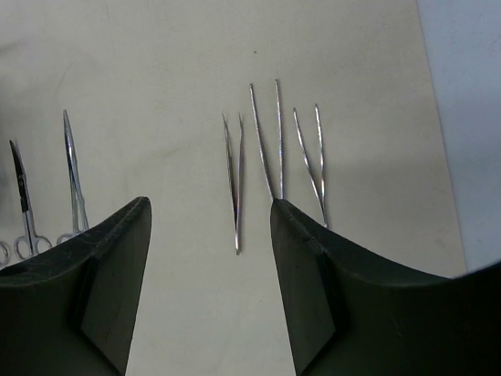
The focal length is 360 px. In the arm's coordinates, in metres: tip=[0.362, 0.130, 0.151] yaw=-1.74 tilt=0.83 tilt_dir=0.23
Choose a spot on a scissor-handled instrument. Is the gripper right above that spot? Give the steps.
Scissor-handled instrument: at (31, 239)
Going straight down, the gripper lands at: (278, 160)
Error right in the image ≈ -0.267 m
Error up in the image ≈ -0.102 m
Image right, in the arm's axes = (cos(yaw), sin(yaw)) = (cos(-1.74), sin(-1.74)) = (-0.168, -0.986)
Image up, in the arm's axes = (-sin(yaw), cos(yaw)) = (0.986, -0.168)
Move = error right · image right + error up · image up = -0.267 · (-0.168, -0.986) + (-0.102) · (0.986, -0.168) = (-0.056, 0.280) m
Goal = tip + move = (0.362, 0.130) + (-0.056, 0.280) = (0.306, 0.410) m
Distance to move = √((-0.056)² + 0.280²) = 0.286 m
Lined up (within 0.02 m)? 0.286 ≥ 0.02, so no
